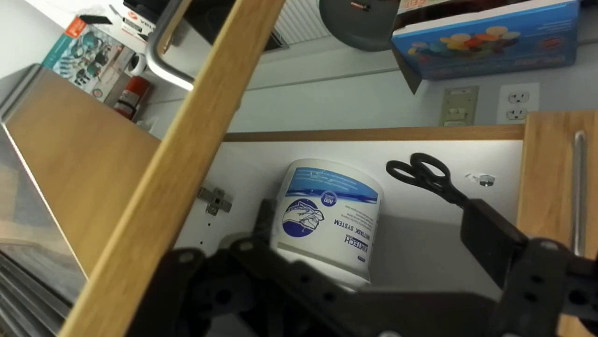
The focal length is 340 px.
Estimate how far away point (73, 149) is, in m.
0.43
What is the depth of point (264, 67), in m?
1.27
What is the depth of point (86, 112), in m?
0.45
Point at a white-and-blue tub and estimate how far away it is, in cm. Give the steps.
Pixel: (330, 219)
Edges: (320, 261), (335, 162)
Span in the image = √((335 − 320)² + (261 − 162)²) = 100 px
Physical span ≈ 14.1 cm
Depth = focal length × physical span ÷ span in the image = 340 × 14.1 ÷ 100 = 47.9 cm
